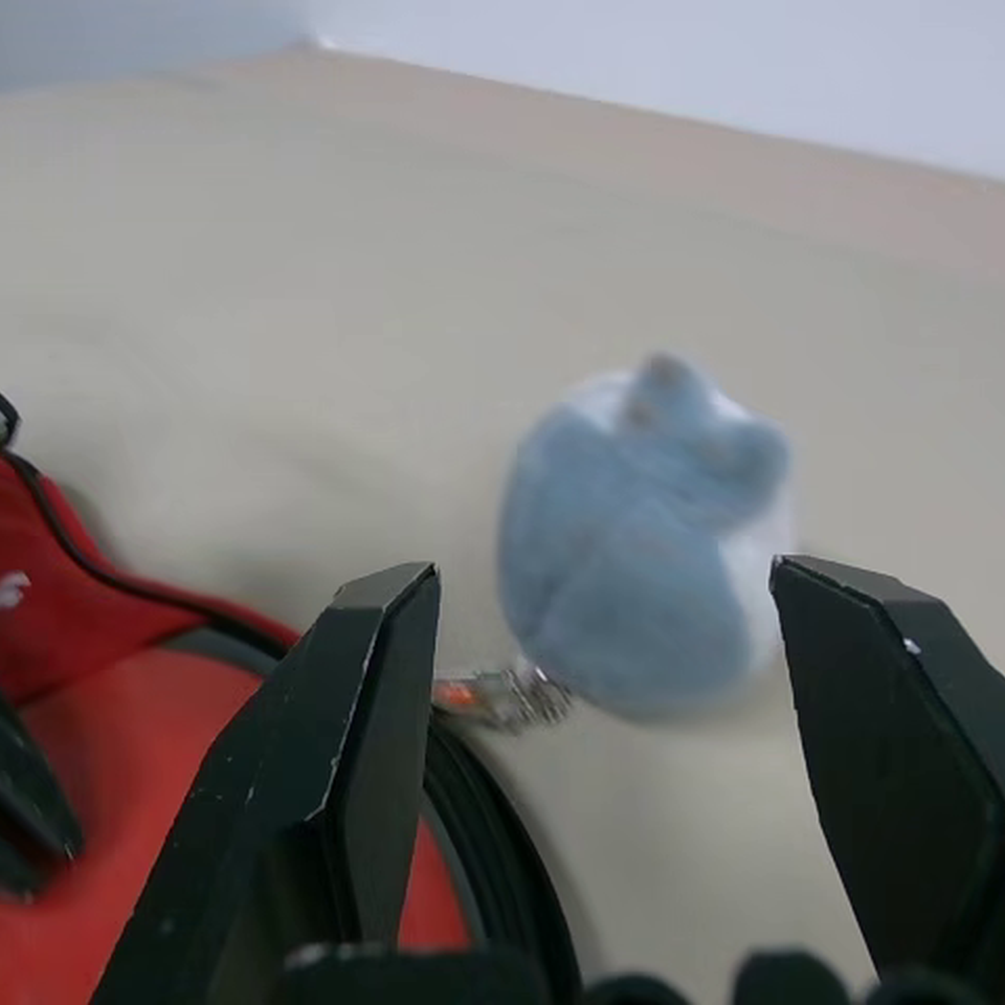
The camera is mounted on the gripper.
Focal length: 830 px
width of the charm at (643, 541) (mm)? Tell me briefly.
The span of the charm at (643, 541) from edge to edge is 64 millimeters.
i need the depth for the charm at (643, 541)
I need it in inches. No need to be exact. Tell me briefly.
The estimated depth of the charm at (643, 541) from the camera is 7 inches.
